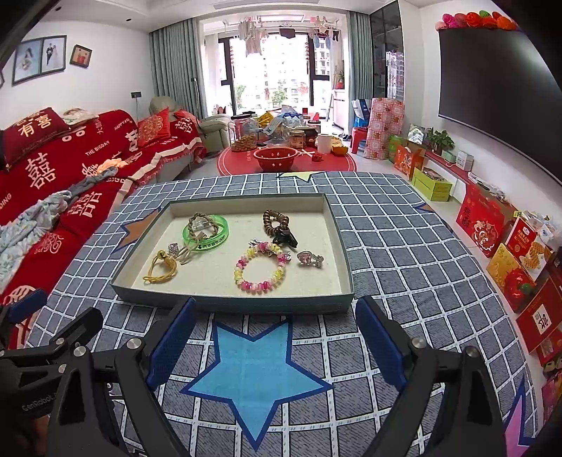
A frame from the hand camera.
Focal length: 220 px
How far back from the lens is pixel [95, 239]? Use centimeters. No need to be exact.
35 centimeters, roughly.
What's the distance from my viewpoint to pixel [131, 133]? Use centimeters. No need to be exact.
167 centimeters from the camera.
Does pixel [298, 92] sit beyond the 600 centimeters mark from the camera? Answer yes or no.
No.
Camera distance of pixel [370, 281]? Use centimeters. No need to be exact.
It's 24 centimeters away.
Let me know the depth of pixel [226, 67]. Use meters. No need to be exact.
Pixel [226, 67] sits about 3.24 meters away.
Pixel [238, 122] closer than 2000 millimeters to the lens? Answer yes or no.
Yes.
